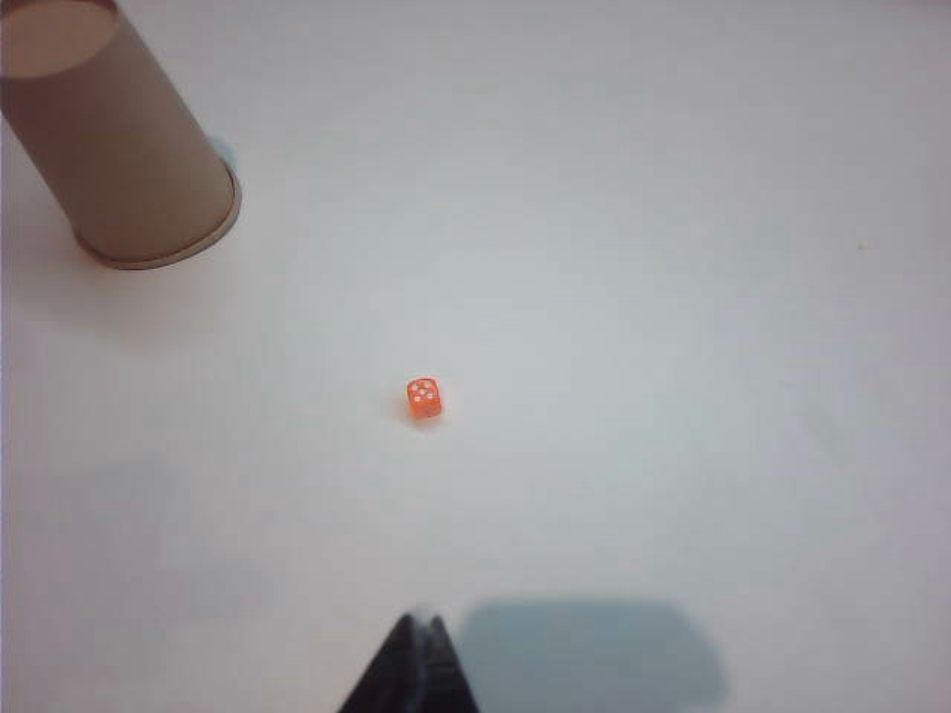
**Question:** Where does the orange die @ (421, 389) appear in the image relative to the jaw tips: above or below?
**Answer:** Above

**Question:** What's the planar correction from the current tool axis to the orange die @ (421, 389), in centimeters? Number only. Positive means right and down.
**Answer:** (-1.9, 6.6)

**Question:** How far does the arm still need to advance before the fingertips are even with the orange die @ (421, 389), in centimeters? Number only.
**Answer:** 15.3

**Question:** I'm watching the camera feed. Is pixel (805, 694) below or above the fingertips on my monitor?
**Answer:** Below

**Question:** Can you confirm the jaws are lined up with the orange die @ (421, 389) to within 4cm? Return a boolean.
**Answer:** False

